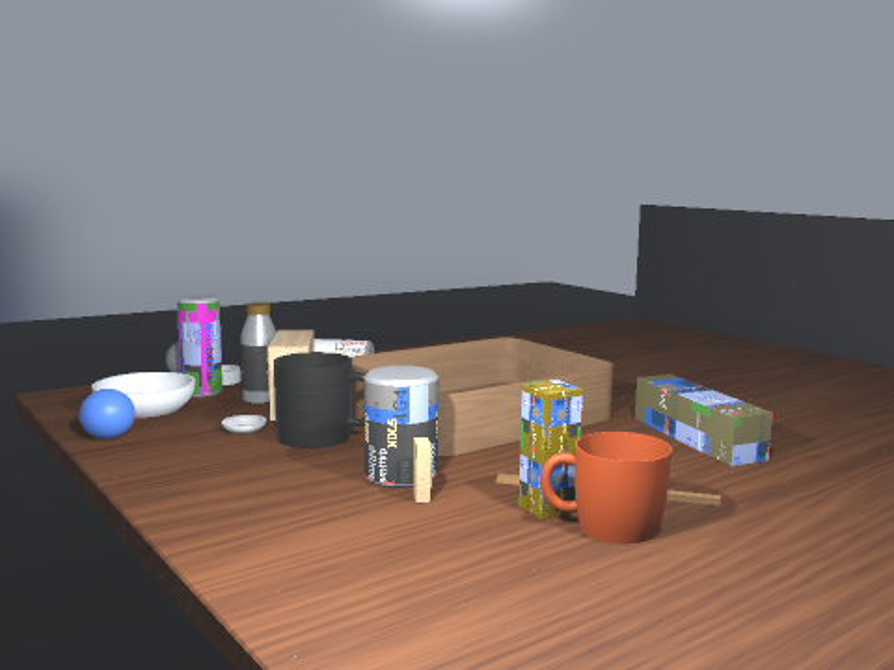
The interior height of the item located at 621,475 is 72 mm.
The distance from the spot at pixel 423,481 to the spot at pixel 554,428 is 139 mm.
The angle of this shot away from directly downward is 79 deg.
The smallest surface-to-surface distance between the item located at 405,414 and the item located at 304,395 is 76 mm.
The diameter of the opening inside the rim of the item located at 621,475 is 82 mm.
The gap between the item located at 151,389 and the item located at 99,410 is 32 mm.
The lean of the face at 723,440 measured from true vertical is 0 deg.
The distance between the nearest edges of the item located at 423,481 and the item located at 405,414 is 16 mm.
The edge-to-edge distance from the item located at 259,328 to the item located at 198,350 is 39 mm.
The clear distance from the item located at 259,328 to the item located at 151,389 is 60 mm.
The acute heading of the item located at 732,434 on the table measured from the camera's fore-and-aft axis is 21 deg.
